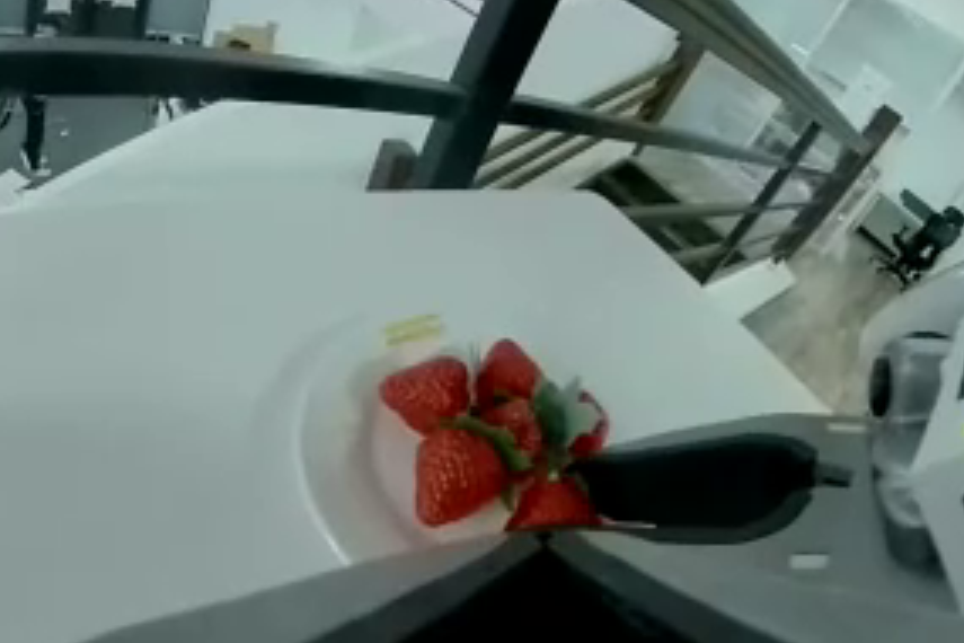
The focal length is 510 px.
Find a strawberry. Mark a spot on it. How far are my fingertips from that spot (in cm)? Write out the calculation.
Where the fingertips would meet: at (583, 528), depth ≈ 11.0 cm
Strawberry: at (431, 394), depth ≈ 19.1 cm
Forward = object depth − fingertip depth = 19.1 − 11.0 = 8.1 cm
Right of the fingertips ≈ -5.3 cm
Down from the fingertips ≈ -1.5 cm
Straight-line distance = √(forward² + right² + down²) = √(8.1² + (-5.3)² + (-1.5)²) = 9.8 cm
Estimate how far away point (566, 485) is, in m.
0.181
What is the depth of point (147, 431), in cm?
15.0
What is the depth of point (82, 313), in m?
0.164
